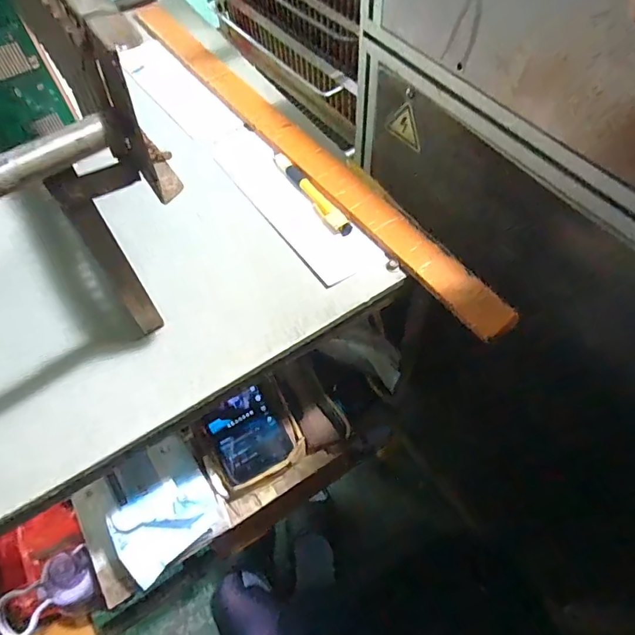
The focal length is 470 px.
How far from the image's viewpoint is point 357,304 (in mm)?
370

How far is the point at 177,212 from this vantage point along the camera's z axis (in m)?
0.435

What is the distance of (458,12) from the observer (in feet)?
1.110

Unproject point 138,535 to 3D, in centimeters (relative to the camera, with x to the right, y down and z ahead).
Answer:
(-17.4, 21.3, 45.7)

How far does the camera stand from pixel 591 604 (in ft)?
1.593

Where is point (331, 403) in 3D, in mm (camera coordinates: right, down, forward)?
(16, 103, 561)

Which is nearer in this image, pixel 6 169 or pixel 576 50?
pixel 6 169

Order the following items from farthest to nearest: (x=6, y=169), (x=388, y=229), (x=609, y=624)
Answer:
1. (x=609, y=624)
2. (x=388, y=229)
3. (x=6, y=169)

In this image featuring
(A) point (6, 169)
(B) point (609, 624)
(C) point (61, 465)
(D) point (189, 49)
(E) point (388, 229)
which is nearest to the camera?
(A) point (6, 169)

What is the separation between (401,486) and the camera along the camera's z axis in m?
0.602

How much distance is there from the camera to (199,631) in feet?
3.068

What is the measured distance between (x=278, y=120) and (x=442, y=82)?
6.79 inches

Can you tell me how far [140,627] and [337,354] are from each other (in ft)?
2.678

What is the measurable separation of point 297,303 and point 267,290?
0.028m

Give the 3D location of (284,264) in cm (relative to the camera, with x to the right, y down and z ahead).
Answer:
(-2.8, -4.5, 39.5)

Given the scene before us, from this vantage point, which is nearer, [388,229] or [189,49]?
[388,229]

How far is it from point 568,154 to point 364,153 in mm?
254

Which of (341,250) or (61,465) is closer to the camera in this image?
(61,465)

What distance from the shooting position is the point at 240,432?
52.6 cm

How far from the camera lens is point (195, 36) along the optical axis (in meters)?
0.582

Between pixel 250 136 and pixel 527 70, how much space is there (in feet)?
0.894

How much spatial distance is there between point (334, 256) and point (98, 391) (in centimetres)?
21.4

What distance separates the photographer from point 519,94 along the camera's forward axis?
332 mm
